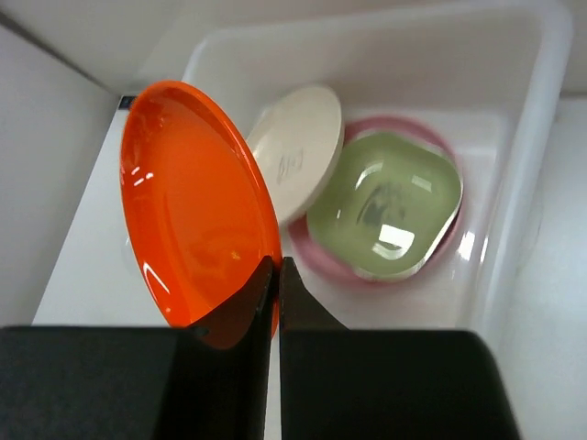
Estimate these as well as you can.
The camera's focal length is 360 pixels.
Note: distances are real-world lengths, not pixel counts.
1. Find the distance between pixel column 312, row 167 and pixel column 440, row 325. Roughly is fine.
about 8 in
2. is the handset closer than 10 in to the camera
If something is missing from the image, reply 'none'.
none
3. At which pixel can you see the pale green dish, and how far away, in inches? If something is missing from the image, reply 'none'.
column 385, row 202, 15 in
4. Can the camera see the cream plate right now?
yes
